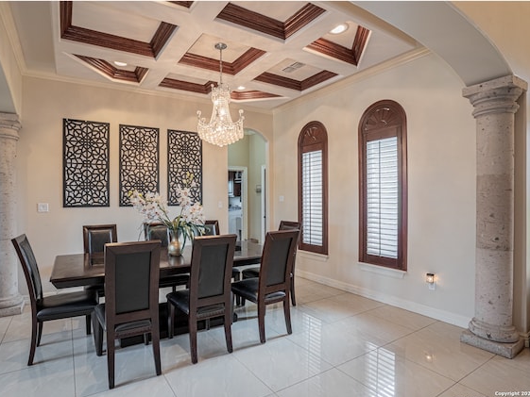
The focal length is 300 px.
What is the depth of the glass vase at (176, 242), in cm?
321.7
